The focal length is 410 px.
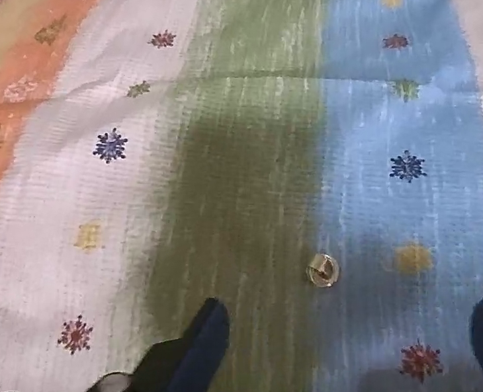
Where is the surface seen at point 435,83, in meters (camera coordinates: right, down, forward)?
(0.133, -0.082, 0.255)

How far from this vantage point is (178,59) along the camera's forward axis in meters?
0.295

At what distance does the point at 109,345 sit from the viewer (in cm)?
20.1

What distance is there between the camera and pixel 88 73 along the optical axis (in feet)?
0.988

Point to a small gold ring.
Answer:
(321, 271)

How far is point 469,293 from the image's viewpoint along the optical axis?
0.625ft

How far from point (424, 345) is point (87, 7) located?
0.395m

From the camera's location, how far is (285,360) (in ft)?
0.618

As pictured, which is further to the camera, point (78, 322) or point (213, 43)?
point (213, 43)

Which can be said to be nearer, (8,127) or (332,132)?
(332,132)

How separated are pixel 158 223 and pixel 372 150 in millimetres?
135

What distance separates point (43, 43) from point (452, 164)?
362mm

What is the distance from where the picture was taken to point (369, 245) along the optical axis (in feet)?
0.696

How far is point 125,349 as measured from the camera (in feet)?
0.654

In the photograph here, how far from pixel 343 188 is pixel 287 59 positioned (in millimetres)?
112

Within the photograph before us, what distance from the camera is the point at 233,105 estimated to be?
0.266m

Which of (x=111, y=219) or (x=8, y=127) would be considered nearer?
(x=111, y=219)

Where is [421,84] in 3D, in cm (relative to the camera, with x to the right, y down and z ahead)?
(12.2, -8.0, 25.6)

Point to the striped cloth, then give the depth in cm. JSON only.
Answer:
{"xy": [277, 31], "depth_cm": 29.7}
